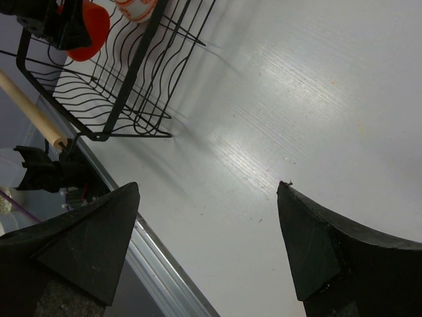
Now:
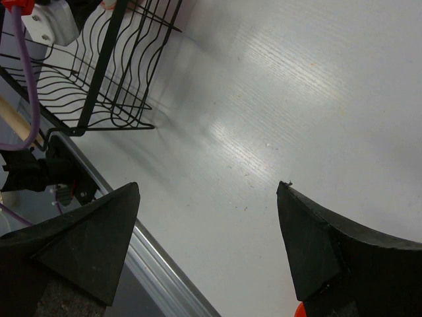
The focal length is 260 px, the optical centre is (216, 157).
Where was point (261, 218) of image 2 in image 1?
[275, 230]
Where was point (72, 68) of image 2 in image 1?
[92, 74]
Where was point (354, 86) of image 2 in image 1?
[374, 106]
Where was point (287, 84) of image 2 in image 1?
[308, 100]
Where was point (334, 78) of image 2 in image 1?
[354, 98]
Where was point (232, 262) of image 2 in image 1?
[243, 274]
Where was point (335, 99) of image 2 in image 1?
[354, 117]
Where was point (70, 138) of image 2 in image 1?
[86, 143]
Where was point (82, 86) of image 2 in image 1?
[101, 93]
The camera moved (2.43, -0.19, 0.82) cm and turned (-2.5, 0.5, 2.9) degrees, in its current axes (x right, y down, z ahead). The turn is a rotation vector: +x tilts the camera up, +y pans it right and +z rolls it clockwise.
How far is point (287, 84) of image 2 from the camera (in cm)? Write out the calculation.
Same point in image 1: (308, 100)
Lens distortion: small
Corrected for the turn = (308, 100) rotated by (2.5, -0.5, -2.9) degrees = (303, 84)
Disparity in x = 303 − 287 = 16 px
Pixels from centre = 303 − 216 = 87 px
Depth = (focal length × move right − pixels from centre × move ahead) ÷ disparity = (260 × 2.43 − 87 × 0.82) ÷ 16 = (631.8 − 71.34) ÷ 16 = 560.46 ÷ 16 = 35.0 cm
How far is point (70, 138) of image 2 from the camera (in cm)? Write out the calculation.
Same point in image 1: (86, 143)
Lens distortion: small
Corrected for the turn = (86, 143) rotated by (2.5, -0.5, -2.9) degrees = (82, 138)
Disparity in x = 82 − 70 = 12 px
Pixels from centre = 82 − 216 = -134 px
Depth = (focal length × move right − pixels from centre × move ahead) ÷ disparity = (260 × 2.43 − (-134) × 0.82) ÷ 12 = (631.8 − (-109.88)) ÷ 12 = 741.68 ÷ 12 = 61.8 cm
